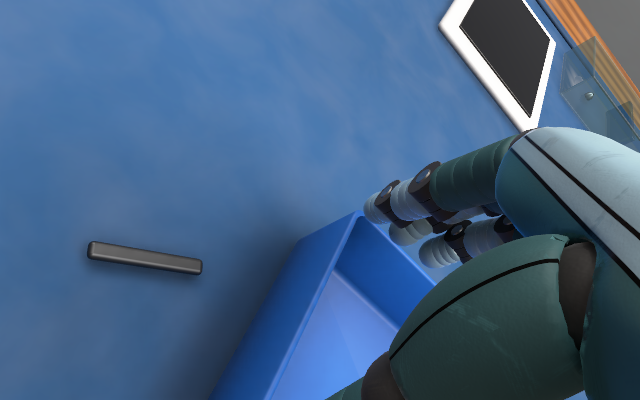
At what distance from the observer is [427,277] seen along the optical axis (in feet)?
0.761

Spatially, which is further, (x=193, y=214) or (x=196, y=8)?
(x=196, y=8)

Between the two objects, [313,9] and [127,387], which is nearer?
[127,387]

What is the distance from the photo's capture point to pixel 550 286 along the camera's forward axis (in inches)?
2.87

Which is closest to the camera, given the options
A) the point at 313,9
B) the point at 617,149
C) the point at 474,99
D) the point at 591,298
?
the point at 591,298

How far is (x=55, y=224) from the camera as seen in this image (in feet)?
0.595

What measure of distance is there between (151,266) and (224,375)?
51mm

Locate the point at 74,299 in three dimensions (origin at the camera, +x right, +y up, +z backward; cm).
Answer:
(-8.6, -3.5, -17.6)

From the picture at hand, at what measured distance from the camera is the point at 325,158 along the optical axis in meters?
0.285

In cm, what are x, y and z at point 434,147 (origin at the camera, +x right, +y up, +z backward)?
(8.3, 3.8, -36.2)

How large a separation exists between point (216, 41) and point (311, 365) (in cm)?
17.0

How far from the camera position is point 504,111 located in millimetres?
454

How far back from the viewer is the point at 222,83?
25.6cm

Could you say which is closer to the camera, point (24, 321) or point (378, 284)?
point (24, 321)

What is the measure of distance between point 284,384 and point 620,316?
0.565 feet

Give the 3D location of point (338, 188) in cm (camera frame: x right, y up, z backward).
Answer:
(1.0, 0.6, -28.2)

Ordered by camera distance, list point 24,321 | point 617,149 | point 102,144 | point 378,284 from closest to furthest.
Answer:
point 617,149
point 24,321
point 102,144
point 378,284

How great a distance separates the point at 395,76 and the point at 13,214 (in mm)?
266

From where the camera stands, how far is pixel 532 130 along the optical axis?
0.372 feet

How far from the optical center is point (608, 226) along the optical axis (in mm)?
73

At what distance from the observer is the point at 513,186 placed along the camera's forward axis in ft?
0.329

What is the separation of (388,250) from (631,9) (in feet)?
3.649
